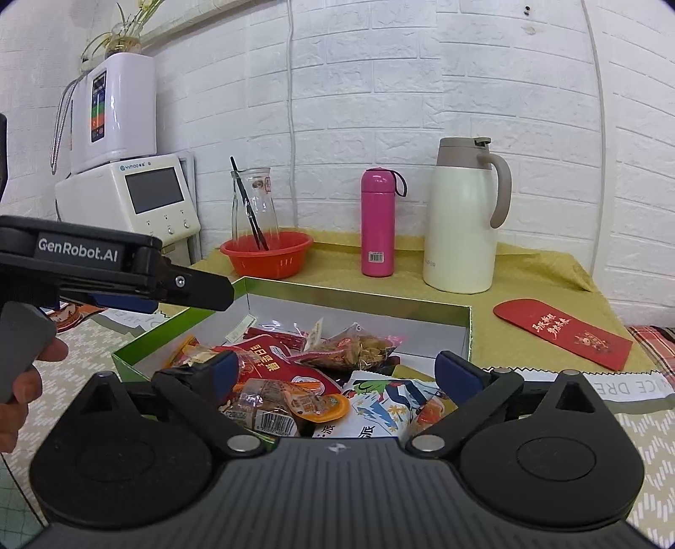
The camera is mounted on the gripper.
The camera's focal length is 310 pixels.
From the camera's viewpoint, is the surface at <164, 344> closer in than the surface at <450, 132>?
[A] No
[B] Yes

B

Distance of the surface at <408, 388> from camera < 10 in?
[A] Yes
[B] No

A

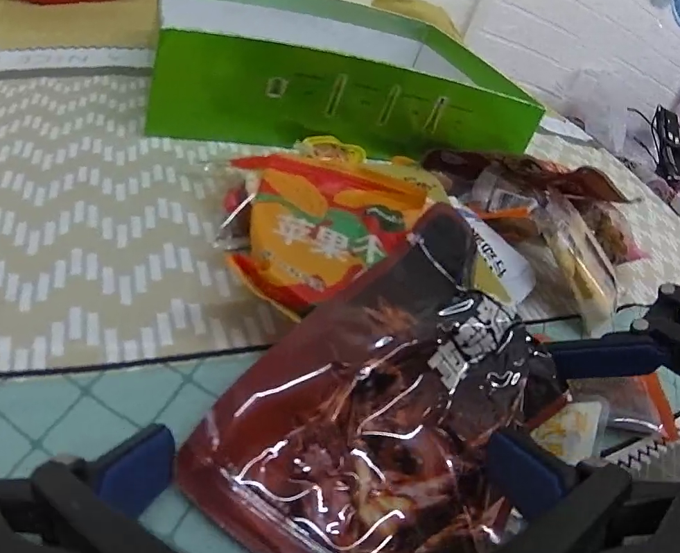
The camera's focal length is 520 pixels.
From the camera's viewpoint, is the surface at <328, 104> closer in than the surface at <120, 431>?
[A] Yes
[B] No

B

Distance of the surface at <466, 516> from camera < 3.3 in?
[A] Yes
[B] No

B

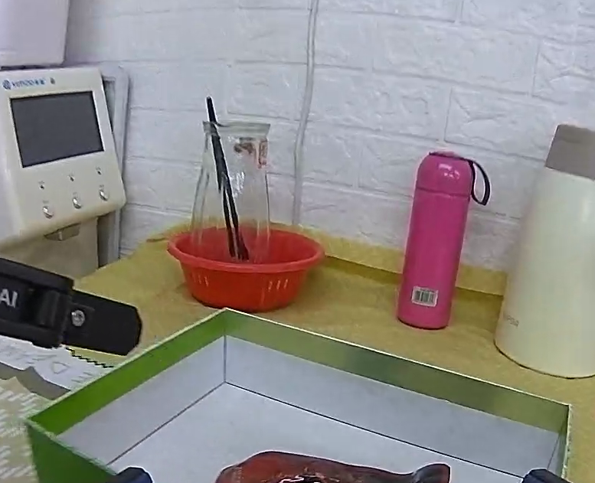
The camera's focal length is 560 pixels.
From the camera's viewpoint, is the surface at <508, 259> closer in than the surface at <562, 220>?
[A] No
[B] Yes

A

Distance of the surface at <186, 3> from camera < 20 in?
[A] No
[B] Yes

A

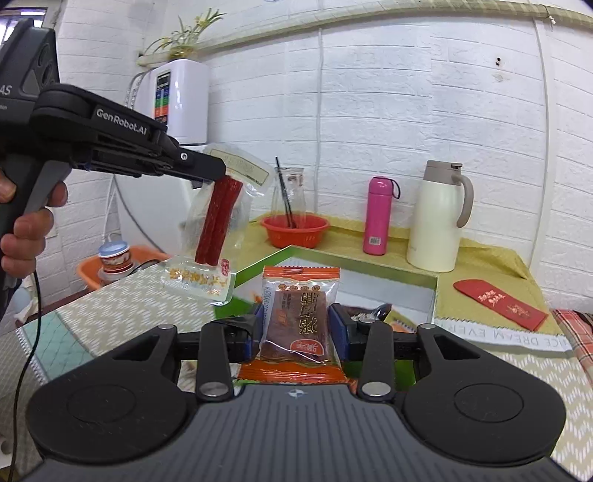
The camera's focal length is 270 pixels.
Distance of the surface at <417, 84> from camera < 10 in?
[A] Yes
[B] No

B

